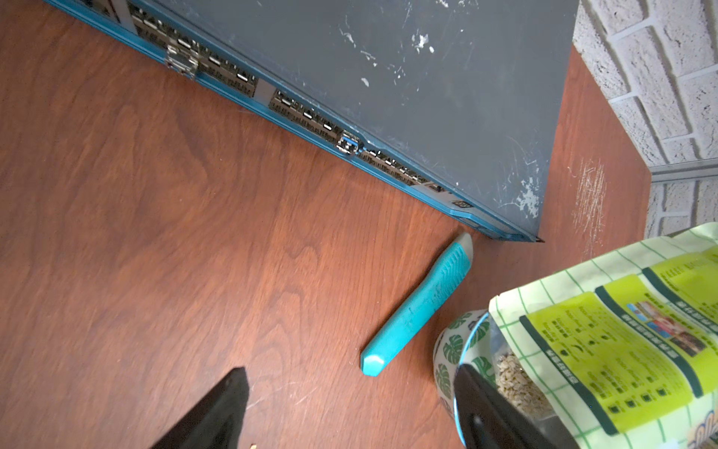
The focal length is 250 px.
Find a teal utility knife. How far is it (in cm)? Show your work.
Pixel: (452, 265)
Endpoints: (365, 374), (472, 242)
Size in the image = sqrt((472 - 365)^2 + (374 - 242)^2) = 170 px
True size ≈ 15.3 cm
Distance = focal length * true size / size in the image = 250 * 15.3 / 170 = 22.5 cm
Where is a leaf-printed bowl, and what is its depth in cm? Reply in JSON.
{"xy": [462, 345], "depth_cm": 20.1}
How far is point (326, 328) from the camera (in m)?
0.194
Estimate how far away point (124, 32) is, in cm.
13.0
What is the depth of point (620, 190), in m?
0.487
